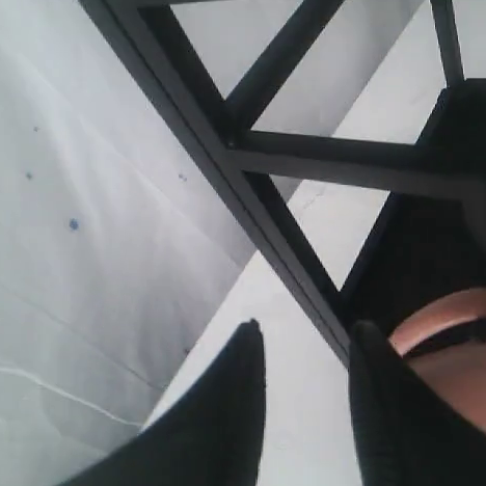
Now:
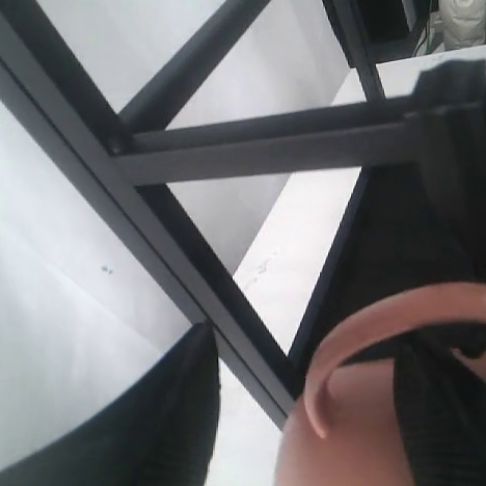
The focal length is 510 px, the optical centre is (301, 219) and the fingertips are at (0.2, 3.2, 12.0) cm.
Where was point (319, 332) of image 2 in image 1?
[367, 277]
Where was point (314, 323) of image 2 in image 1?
[361, 268]
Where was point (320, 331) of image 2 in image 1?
[369, 277]
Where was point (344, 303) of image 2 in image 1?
[390, 260]
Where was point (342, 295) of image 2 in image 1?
[388, 251]
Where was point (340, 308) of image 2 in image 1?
[385, 262]
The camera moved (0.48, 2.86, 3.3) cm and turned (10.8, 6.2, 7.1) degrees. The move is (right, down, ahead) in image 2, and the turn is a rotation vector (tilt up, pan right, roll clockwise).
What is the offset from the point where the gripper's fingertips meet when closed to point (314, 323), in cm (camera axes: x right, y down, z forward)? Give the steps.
Same point in image 1: (361, 268)
Lens distortion: small
With the camera's turn undone = (361, 268) rotated by (-10.8, -6.2, -7.1) degrees = (318, 362)
Shift in y = 362 - 323 = 39 px
Pixels from centre = 362 - 219 = 143 px
Depth = (focal length · move down - pixels from centre · move ahead) / shift = (510 · 2.86 - 143 · 3.3) / 39 = (1458.6 - 471.9) / 39 = 986.7 / 39 = 25.3 cm
Right of the camera = (x - centre x) · depth / focal length = (314 - 301) · 25.3 / 510 = 0.6 cm
Down from the camera = (y - centre y) · depth / focal length = (323 - 219) · 25.3 / 510 = 5.2 cm
From the fingertips = (right, down, depth) - fingertips = (0.6, 5.2, 25.3) - (0.2, 3.2, 12.0) = (0.4, 2.0, 13.3) cm
Between the fingers? no
